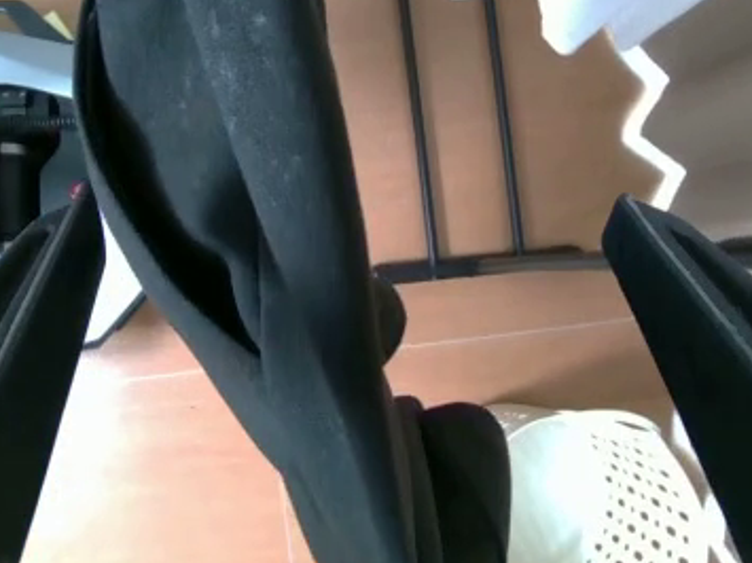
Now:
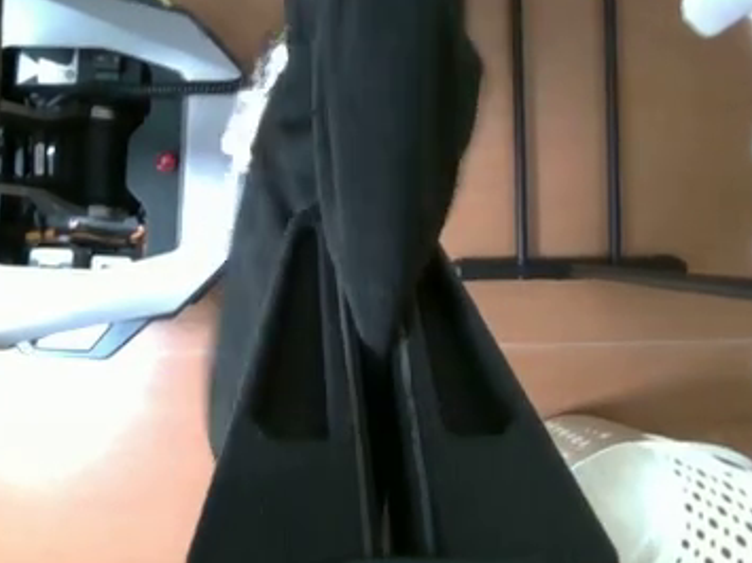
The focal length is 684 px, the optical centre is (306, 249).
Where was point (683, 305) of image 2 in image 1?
[585, 290]
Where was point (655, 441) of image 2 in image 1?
[565, 414]
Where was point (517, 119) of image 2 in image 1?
[417, 128]
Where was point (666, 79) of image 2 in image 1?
[548, 82]
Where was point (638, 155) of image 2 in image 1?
[531, 154]
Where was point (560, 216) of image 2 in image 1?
[465, 217]
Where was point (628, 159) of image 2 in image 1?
[521, 158]
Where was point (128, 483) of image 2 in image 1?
[66, 523]
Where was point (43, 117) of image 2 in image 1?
out of view
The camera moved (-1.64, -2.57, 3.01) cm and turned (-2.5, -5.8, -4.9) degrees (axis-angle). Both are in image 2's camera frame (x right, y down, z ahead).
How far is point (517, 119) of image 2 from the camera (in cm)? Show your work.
In image 1: (417, 128)
Lens distortion: small
With the camera's turn undone = (417, 128) rotated by (2.5, 5.8, 4.9) degrees = (502, 107)
Disparity in x = 502 − 517 = -15 px
Pixels from centre = 502 − 306 = 196 px
Depth = (focal length × move right − pixels from centre × move ahead) / disparity = (684 × (-1.64) − 196 × 3.01) / (-15) = (-1121.76 − 589.96) / (-15) = -1711.72 / (-15) = 114.1 cm
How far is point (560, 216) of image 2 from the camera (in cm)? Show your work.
In image 1: (465, 217)
Lens distortion: small
With the camera's turn undone = (465, 217) rotated by (2.5, 5.8, 4.9) degrees = (544, 203)
Disparity in x = 544 − 560 = -16 px
Pixels from centre = 544 − 306 = 238 px
Depth = (focal length × move right − pixels from centre × move ahead) / disparity = (684 × (-1.64) − 238 × 3.01) / (-16) = (-1121.76 − 716.38) / (-16) = -1838.14 / (-16) = 114.9 cm
